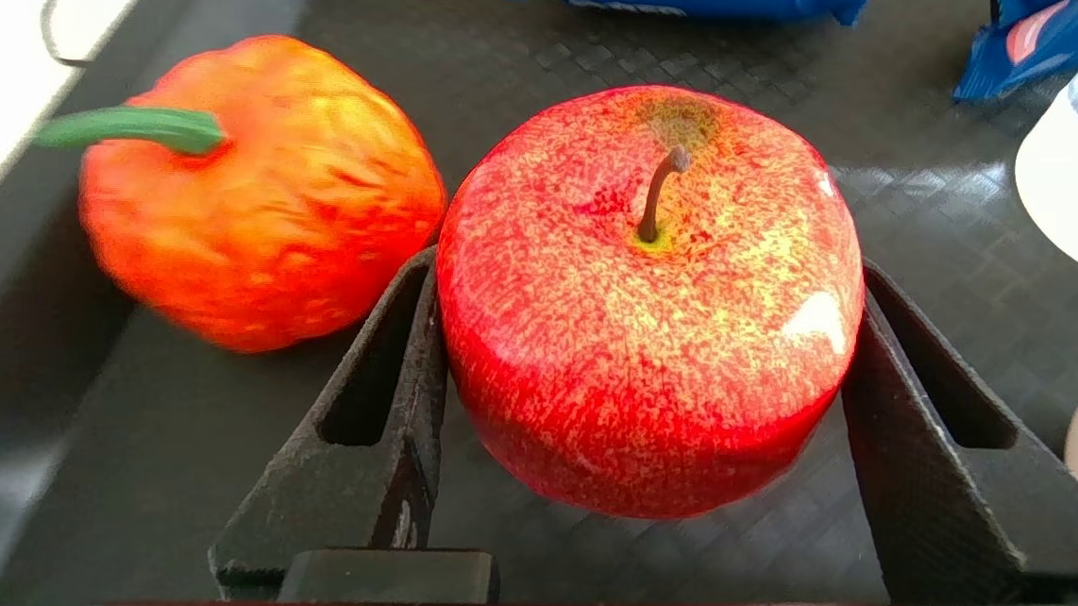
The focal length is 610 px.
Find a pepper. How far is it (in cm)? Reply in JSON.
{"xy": [257, 192], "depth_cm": 13.4}
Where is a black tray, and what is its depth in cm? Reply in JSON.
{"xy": [173, 469], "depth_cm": 16.8}
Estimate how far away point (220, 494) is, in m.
0.163
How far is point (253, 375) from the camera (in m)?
0.178
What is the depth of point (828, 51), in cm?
21.5
